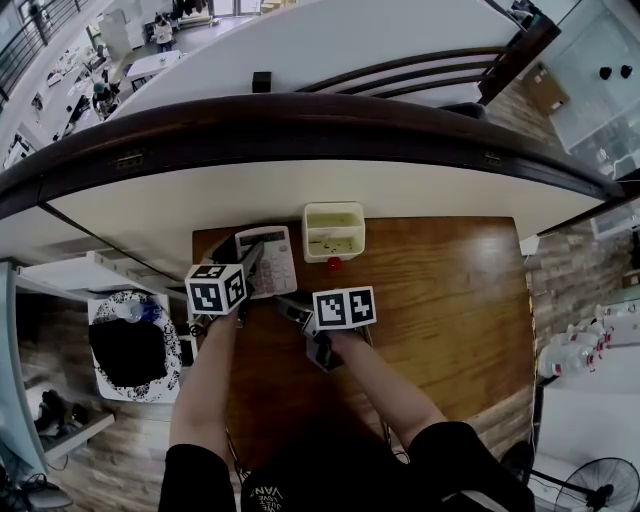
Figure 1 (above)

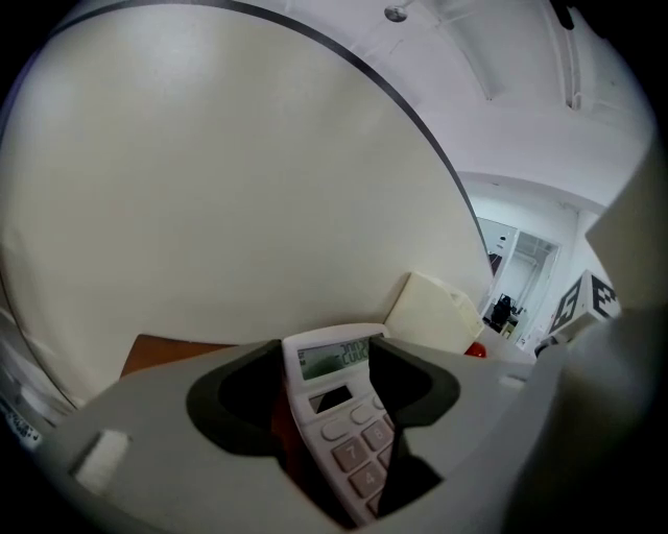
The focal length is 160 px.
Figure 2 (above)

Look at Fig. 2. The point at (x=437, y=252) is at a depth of twenty-two centimetres.
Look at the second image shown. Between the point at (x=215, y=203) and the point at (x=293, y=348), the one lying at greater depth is the point at (x=293, y=348).
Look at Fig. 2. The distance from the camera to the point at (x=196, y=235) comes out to eight centimetres.
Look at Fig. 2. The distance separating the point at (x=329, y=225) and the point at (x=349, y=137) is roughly seven centimetres.
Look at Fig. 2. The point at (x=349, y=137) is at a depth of ten centimetres.
